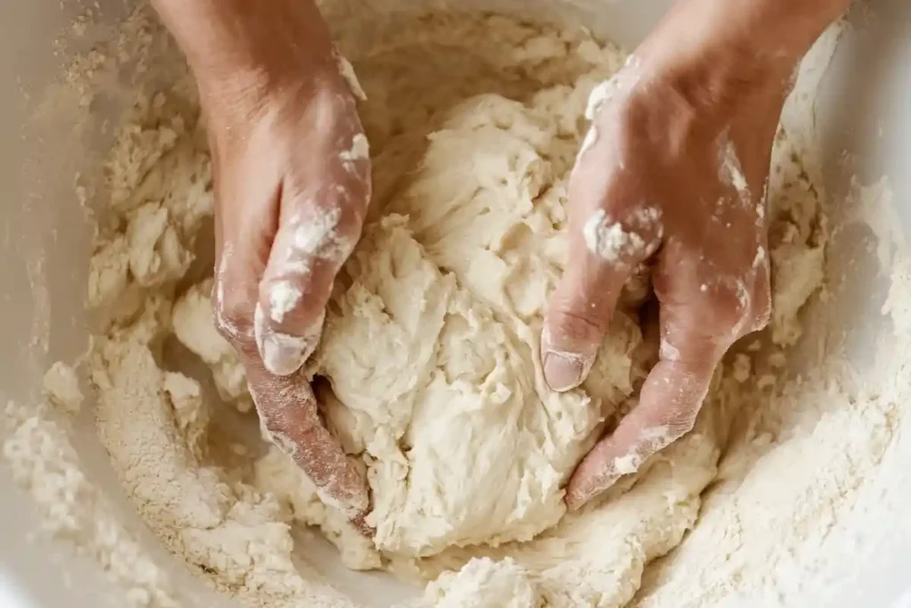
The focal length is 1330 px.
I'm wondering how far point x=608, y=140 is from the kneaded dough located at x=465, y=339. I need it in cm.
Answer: I'd say 10.2 cm.
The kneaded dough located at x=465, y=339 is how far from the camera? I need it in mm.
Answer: Maybe 532 mm.
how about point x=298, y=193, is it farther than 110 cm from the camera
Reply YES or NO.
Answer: NO.
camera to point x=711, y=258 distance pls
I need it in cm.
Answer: Its depth is about 49.1 cm.
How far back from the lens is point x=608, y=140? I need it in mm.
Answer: 485 mm.
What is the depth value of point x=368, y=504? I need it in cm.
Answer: It's about 54.6 cm away.
